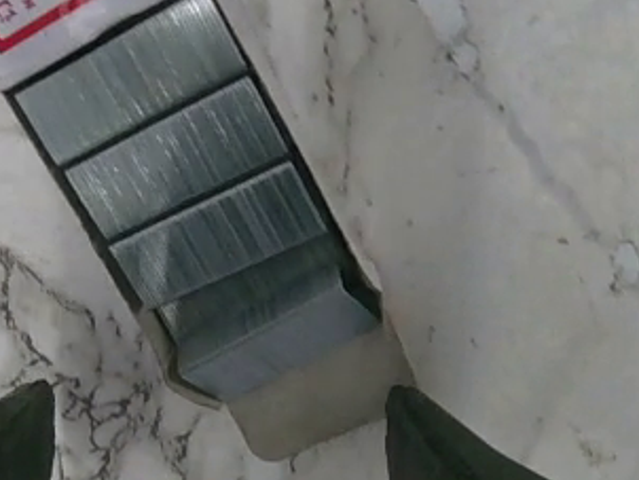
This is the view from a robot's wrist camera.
Along the optical axis, point <462, 242> is offset behind point <75, 39> by 1.0 in.
The camera is separated from point <515, 358> by 5.8 in.
Along the camera's viewing axis, point <553, 227> is 5.5 in out.
The depth of point <37, 227> is 5.7 in.
